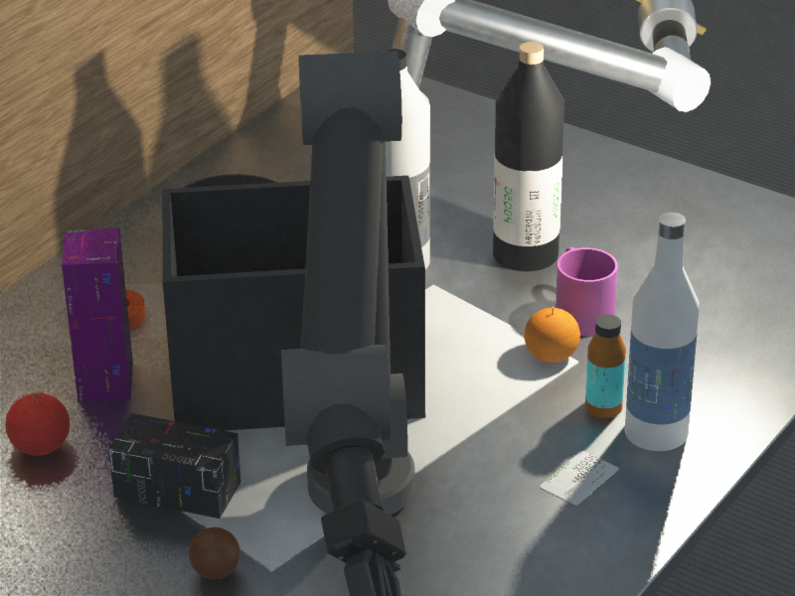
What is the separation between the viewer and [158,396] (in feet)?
8.79

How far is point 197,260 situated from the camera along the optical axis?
2.70 m

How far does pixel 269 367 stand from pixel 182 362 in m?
0.10

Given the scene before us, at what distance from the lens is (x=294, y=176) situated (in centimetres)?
309.4

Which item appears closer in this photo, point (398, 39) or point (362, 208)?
point (362, 208)

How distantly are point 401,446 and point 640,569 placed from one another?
296 millimetres

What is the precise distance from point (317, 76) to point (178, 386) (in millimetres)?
509

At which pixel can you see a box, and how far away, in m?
[97, 314], 2.597 m

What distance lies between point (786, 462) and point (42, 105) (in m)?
1.68

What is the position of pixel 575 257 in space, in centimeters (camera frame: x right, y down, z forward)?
(22.7, -5.1, 278.9)

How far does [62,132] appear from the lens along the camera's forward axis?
112.76 inches

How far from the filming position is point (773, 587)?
364.0cm

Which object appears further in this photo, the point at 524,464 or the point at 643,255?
the point at 643,255

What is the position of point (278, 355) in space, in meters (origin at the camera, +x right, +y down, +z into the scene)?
(-0.139, 0.067, 2.561)

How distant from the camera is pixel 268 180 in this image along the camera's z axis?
2960 millimetres

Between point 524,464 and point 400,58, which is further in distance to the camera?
point 400,58

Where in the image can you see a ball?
(214, 552)

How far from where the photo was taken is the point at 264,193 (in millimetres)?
2656

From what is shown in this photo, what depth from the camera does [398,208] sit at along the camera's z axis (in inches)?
105.74
